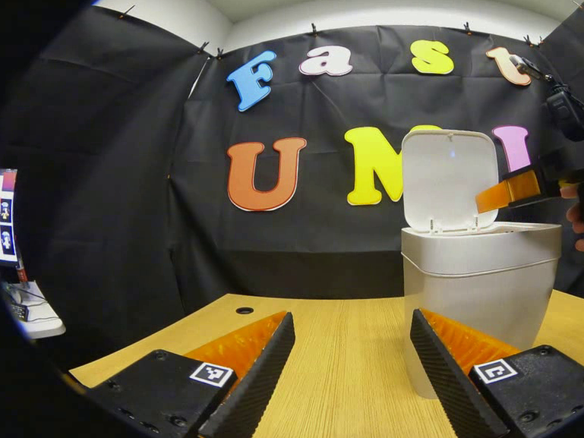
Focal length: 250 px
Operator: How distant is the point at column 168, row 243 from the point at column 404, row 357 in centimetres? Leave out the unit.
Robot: 91.1
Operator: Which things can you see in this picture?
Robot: I can see a lidded bin, a wooden table, a dark backdrop with cut-out letters, two gripper fingers in front, and part of another gripper with a hand at the right.
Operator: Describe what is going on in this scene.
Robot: A bin stands on a wooden table with its lid raised, in front of a dark sheet decorated with colourful letters. The camera's own gripper fingers reach in from the bottom of the view. At the right, another gripper with an orange finger is close to the open lid, and part of a hand is visible beside it.
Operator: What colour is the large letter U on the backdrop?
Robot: The letter U is orange.
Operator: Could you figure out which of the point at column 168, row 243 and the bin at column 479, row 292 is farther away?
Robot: point at column 168, row 243
